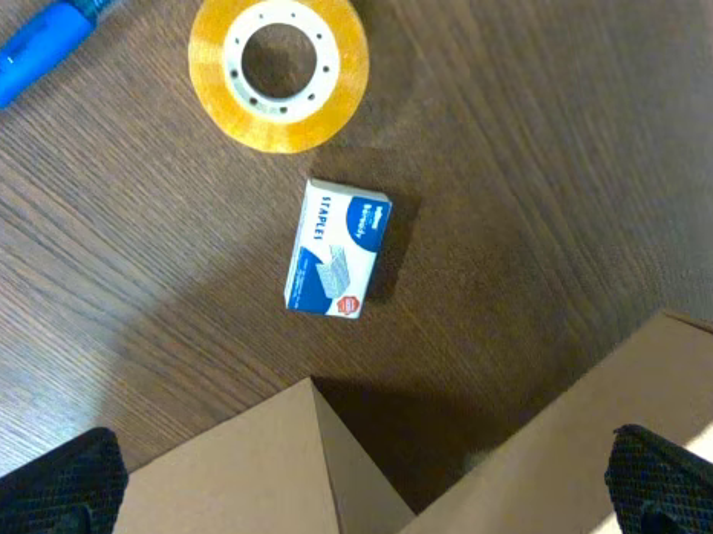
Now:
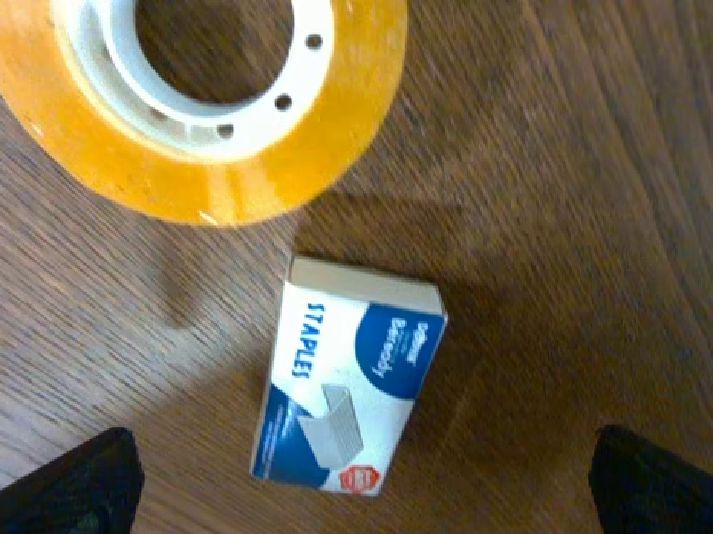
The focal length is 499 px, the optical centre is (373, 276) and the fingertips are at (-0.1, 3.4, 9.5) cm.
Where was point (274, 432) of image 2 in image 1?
[302, 275]
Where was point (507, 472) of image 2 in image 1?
[432, 319]
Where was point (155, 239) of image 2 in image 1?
[237, 171]
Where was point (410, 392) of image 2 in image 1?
[375, 247]
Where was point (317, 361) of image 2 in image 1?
[326, 229]
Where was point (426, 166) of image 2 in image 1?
[376, 129]
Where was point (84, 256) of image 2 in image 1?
[198, 181]
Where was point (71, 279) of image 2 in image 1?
[188, 194]
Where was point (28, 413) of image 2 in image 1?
[150, 282]
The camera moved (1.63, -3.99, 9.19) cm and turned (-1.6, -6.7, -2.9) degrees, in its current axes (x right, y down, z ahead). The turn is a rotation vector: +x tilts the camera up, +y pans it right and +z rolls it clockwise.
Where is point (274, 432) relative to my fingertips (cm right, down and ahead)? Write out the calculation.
Match in image 1: (302, 275)
Lens distortion: small
Without the rotation = (302, 275) rotated by (1.6, 6.7, 2.9) degrees = (361, 259)
Disparity in y = 259 − 432 = -173 px
Pixels from centre = 259 − 276 = -17 px
Depth = (focal length × move down − pixels from centre × move ahead) ÷ disparity = (499 × (-3.99) − (-17) × 9.19) ÷ (-173) = (-1991.01 − (-156.23)) ÷ (-173) = -1834.78 ÷ (-173) = 10.6 cm
Right of the camera = (x − centre x) × depth ÷ focal length = (274 − 373) × 10.6 ÷ 499 = -2.1 cm
Down from the camera = (y − centre y) × depth ÷ focal length = (432 − 276) × 10.6 ÷ 499 = 3.3 cm
From the fingertips = (right, down, depth) − fingertips = (-2.1, 3.3, 10.6) − (-0.1, 3.4, 9.5) = (-2.0, -0.1, 1.1) cm
Is that point where the fingertips would close? maybe
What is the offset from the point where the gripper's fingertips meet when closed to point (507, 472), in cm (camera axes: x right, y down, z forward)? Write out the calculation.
Match in image 1: (432, 319)
Lens distortion: small
Without the rotation = (432, 319) rotated by (1.6, 6.7, 2.9) degrees = (490, 310)
Disparity in y = 310 − 472 = -162 px
Pixels from centre = 310 − 276 = 34 px
Depth = (focal length × move down − pixels from centre × move ahead) ÷ disparity = (499 × (-3.99) − 34 × 9.19) ÷ (-162) = (-1991.01 − 312.46) ÷ (-162) = -2303.47 ÷ (-162) = 14.2 cm
Right of the camera = (x − centre x) × depth ÷ focal length = (507 − 373) × 14.2 ÷ 499 = 3.8 cm
Down from the camera = (y − centre y) × depth ÷ focal length = (472 − 276) × 14.2 ÷ 499 = 5.6 cm
From the fingertips = (right, down, depth) − fingertips = (3.8, 5.6, 14.2) − (-0.1, 3.4, 9.5) = (3.9, 2.2, 4.7) cm
Is that point where the fingertips would close? no
